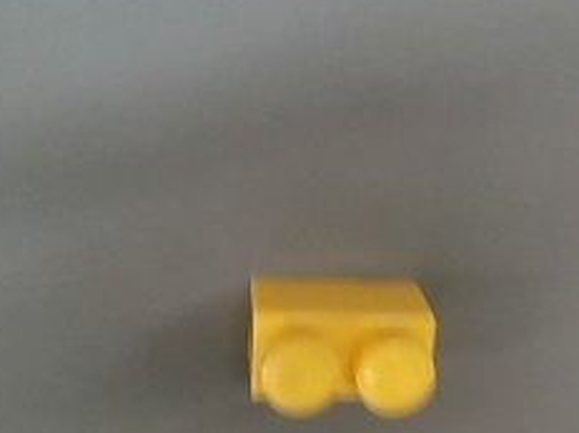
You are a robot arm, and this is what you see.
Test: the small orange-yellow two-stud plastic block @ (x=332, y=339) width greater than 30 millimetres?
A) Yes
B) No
A
